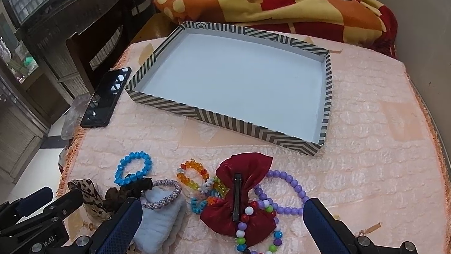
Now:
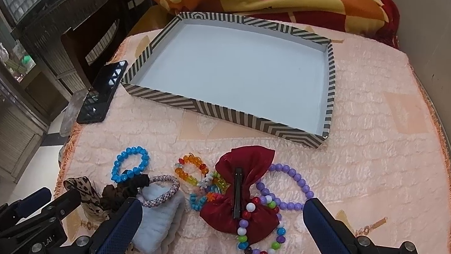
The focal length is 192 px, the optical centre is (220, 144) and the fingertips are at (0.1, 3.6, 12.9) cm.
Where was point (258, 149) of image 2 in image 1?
[256, 155]
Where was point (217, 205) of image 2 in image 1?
[216, 208]
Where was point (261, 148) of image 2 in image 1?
[260, 155]
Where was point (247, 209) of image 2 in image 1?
[246, 212]
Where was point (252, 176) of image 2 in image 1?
[251, 181]
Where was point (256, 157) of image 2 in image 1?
[255, 164]
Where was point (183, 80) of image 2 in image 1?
[185, 88]
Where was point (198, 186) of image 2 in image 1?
[199, 191]
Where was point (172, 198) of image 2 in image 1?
[174, 201]
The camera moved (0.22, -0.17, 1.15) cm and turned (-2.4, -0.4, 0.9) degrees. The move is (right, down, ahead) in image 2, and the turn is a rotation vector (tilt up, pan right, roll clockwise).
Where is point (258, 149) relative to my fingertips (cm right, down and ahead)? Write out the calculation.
Match in image 1: (256, 155)
Lens distortion: small
With the camera's turn undone = (256, 155) rotated by (2.4, 0.4, -0.9) degrees = (257, 146)
Parallax in y = 146 - 149 = -3 px, too small to triangulate
Depth ≈ 20.1 cm
Right of the camera = (x - centre x) * depth / focal length = (258 - 220) * 20.1 / 192 = 4.0 cm
Down from the camera = (y - centre y) * depth / focal length = (149 - 144) * 20.1 / 192 = 0.5 cm
Offset = (right, down, depth) - fingertips = (4.0, 0.5, 20.1) - (0.1, 3.6, 12.9) = (3.9, -3.1, 7.2) cm
Would the fingertips close on that exact spot? no
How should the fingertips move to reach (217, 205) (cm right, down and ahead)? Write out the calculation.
Match in image 1: (216, 208)
Lens distortion: small
With the camera's turn undone = (216, 208) rotated by (2.4, 0.4, -0.9) degrees = (218, 199)
Parallax in y = 199 - 205 = -6 px, too small to triangulate
Depth ≈ 20.0 cm
Right of the camera = (x - centre x) * depth / focal length = (217 - 220) * 20.0 / 192 = -0.3 cm
Down from the camera = (y - centre y) * depth / focal length = (205 - 144) * 20.0 / 192 = 6.4 cm
Offset = (right, down, depth) - fingertips = (-0.3, 6.4, 20.0) - (0.1, 3.6, 12.9) = (-0.4, 2.8, 7.1) cm
Would the fingertips close on that exact spot? no
